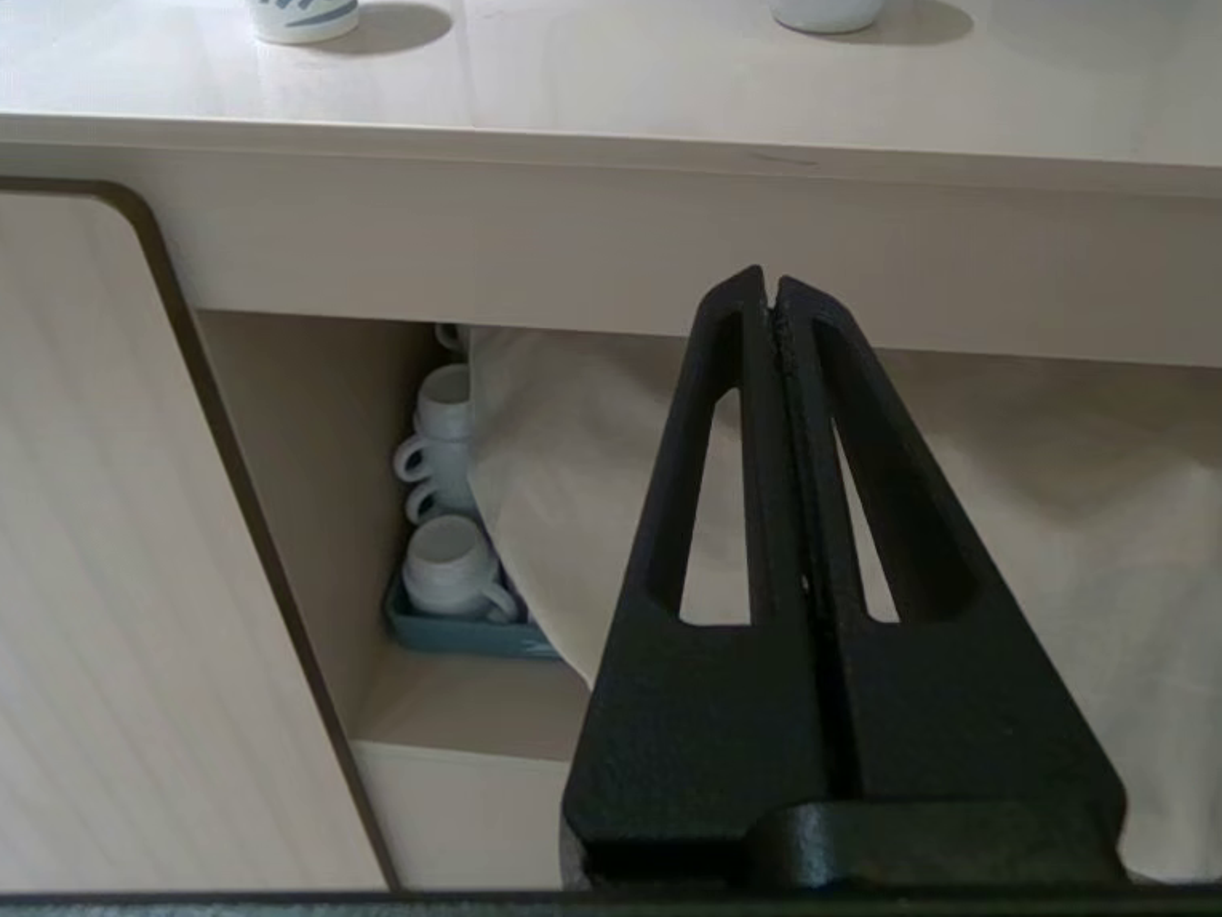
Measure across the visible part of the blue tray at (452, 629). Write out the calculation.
Actual size ≈ 12.5 cm
Edges: (384, 605), (535, 659)
Size in pixels = √((535 - 384)² + (659 - 605)²) = 160 px
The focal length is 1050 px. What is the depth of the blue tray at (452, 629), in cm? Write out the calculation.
Distance = focal length × actual size / size in pixels = 1050 × 12.5 / 160 = 82.0 cm
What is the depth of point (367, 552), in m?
0.771
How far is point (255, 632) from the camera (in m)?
0.661
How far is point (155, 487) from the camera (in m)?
0.585
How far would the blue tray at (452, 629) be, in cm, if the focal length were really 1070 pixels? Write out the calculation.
Distance = focal length × actual size / size in pixels = 1070 × 12.5 / 160 = 83.6 cm
